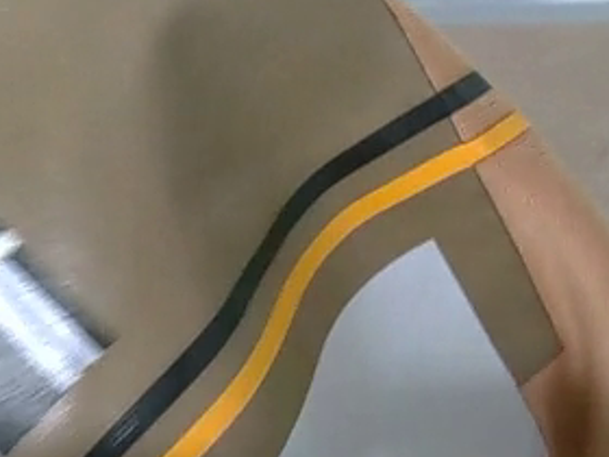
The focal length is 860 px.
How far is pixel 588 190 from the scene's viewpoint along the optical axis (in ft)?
1.59

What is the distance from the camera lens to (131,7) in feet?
0.31

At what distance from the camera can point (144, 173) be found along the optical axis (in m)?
0.09

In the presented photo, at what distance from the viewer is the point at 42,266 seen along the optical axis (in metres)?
0.08

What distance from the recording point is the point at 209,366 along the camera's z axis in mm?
87

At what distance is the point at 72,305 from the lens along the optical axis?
0.274 ft

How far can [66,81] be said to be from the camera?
0.09 metres

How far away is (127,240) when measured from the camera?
87 mm
